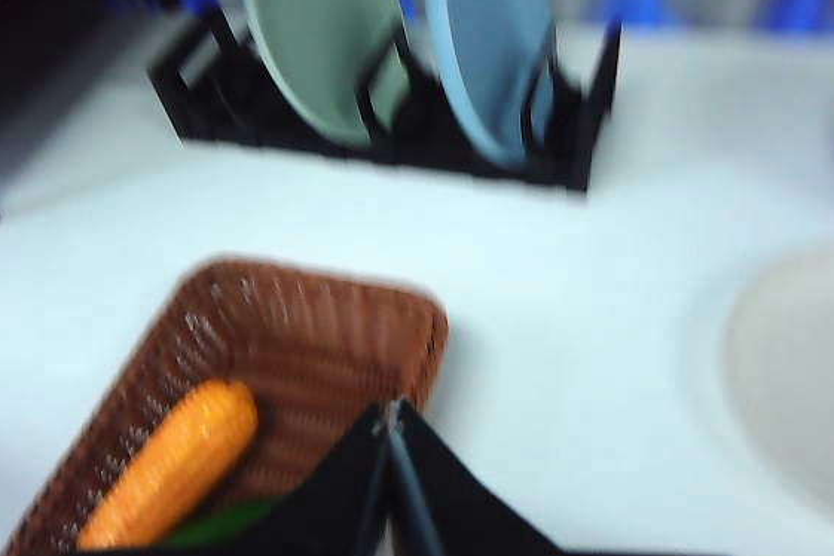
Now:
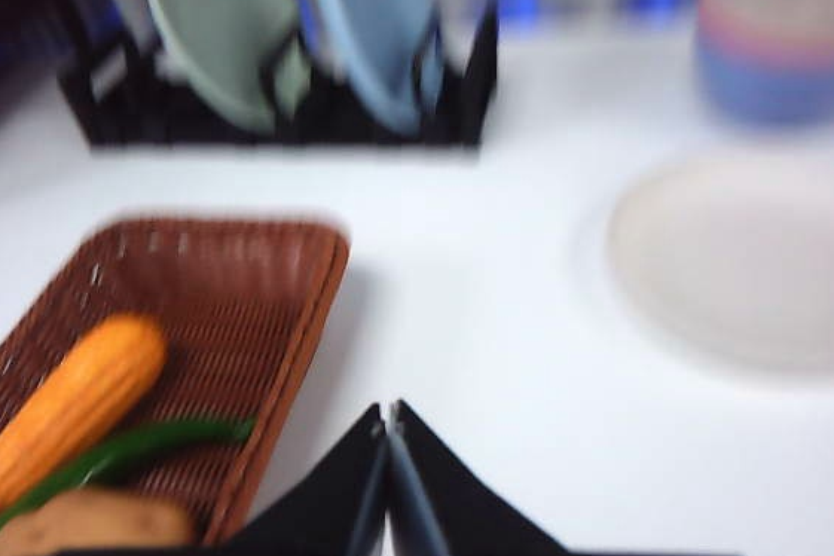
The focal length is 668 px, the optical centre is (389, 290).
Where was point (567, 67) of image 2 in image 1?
[689, 89]
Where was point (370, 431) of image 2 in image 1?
on the gripper
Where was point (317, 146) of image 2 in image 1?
[411, 165]
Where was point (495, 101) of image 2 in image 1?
[607, 127]
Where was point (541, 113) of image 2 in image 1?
[656, 147]
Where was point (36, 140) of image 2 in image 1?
[124, 120]
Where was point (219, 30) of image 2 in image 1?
[320, 36]
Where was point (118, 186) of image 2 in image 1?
[207, 188]
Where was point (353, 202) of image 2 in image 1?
[446, 239]
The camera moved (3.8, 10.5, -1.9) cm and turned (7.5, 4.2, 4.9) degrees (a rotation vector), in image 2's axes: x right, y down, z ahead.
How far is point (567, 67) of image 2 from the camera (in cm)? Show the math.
Same point in image 1: (689, 89)
Lens distortion: small
Without the rotation = (689, 89) rotated by (-7.5, -4.2, -4.9) degrees = (610, 164)
Disparity in y = 164 - 67 = 97 px
Pixels from centre = 164 - 290 = -126 px
Depth = (focal length * move down - pixels from centre * move ahead) / disparity = (668 * 10.5 - (-126) * (-1.9)) / 97 = (7014 - 239.4) / 97 = 6774.6 / 97 = 69.8 cm
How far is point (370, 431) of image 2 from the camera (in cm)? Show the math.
Same point in image 1: it moves with the camera, so can't triangulate
Depth: about 11.3 cm
